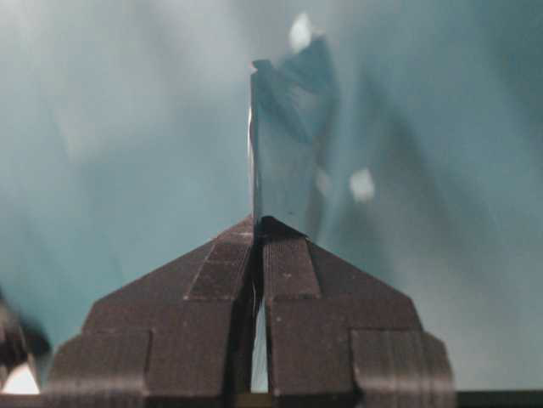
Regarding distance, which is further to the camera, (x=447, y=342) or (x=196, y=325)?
(x=447, y=342)

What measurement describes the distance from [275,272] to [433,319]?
9.42 inches

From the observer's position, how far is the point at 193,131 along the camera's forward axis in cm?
34.9

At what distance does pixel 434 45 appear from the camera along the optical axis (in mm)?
286

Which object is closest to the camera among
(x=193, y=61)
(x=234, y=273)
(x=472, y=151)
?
(x=234, y=273)

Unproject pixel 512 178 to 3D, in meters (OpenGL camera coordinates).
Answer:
(0.127, 0.018, -0.287)

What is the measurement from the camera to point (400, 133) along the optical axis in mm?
302

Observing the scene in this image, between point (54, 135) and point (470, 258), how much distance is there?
11.34 inches

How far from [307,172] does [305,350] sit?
249 mm

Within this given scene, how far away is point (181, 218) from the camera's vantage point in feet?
1.206

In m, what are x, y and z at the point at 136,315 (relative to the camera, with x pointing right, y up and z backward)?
(-0.020, -0.016, -0.085)

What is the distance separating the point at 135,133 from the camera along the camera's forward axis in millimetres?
365

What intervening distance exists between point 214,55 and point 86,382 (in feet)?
0.919

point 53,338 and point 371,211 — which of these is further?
point 53,338

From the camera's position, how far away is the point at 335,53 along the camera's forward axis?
0.304 metres

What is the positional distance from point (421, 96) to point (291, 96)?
72 millimetres

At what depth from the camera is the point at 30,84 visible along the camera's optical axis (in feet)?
1.274

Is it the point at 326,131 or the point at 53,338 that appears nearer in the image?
the point at 326,131

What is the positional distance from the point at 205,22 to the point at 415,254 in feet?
0.603

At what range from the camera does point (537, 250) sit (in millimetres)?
290

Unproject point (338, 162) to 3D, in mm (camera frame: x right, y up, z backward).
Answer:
(40, 29, -319)

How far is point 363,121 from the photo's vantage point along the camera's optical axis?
0.308 m

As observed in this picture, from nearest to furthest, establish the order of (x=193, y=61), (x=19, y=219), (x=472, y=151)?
1. (x=472, y=151)
2. (x=193, y=61)
3. (x=19, y=219)
